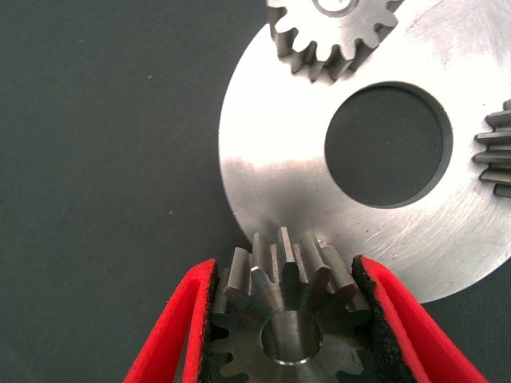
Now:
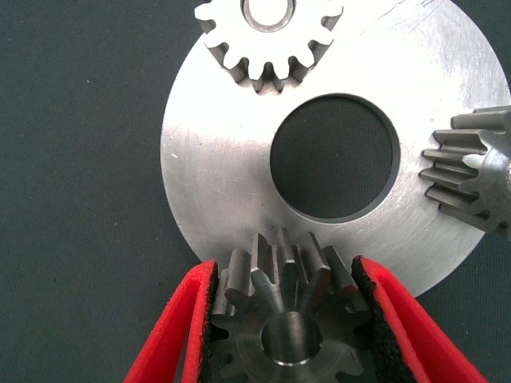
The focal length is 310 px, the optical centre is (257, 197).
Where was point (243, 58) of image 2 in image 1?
[311, 42]
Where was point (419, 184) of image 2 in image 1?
[473, 168]
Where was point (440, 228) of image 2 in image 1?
[496, 212]
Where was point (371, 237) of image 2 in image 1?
[425, 223]
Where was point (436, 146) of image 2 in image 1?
[489, 130]
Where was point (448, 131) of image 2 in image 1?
[500, 112]
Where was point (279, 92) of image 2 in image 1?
[333, 81]
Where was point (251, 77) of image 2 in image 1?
[319, 59]
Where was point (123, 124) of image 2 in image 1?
[181, 116]
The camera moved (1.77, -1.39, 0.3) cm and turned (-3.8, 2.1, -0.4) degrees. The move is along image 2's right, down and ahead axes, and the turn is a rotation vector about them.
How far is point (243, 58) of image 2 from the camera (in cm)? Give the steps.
Same point in image 1: (311, 42)
Lens distortion: small
Corrected for the turn = (311, 42) rotated by (3.8, -2.1, 0.4) degrees = (302, 17)
Shift in x = 302 - 243 = 59 px
Pixels from centre = 302 - 257 = 45 px
Depth = (focal length × move right - pixels from centre × move ahead) / shift = (310 × 1.77 - 45 × 0.3) / 59 = (548.7 - 13.5) / 59 = 535.2 / 59 = 9.1 cm
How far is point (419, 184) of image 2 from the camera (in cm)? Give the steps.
Same point in image 1: (473, 168)
Lens distortion: small
Corrected for the turn = (473, 168) rotated by (3.8, -2.1, 0.4) degrees = (458, 150)
Shift in x = 458 - 419 = 39 px
Pixels from centre = 458 - 257 = 201 px
Depth = (focal length × move right - pixels from centre × move ahead) / shift = (310 × 1.77 - 201 × 0.3) / 39 = (548.7 - 60.3) / 39 = 488.4 / 39 = 12.5 cm
